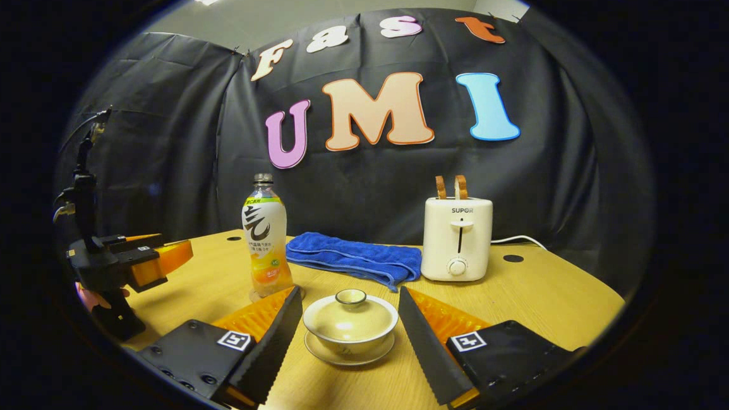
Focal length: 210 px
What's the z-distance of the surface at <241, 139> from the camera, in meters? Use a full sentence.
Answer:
The surface at <241, 139> is at a depth of 0.863m.
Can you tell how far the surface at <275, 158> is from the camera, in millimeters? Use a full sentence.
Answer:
The estimated depth of the surface at <275, 158> from the camera is 807mm.
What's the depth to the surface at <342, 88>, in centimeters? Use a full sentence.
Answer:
The distance from the camera to the surface at <342, 88> is 69.0cm.
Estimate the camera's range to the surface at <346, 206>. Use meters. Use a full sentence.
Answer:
Looking through the camera, the surface at <346, 206> is about 0.748m away.
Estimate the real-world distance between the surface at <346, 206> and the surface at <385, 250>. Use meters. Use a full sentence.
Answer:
Measured point to point, the surface at <346, 206> and the surface at <385, 250> are 0.295m apart.
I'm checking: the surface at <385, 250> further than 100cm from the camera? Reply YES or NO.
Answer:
NO
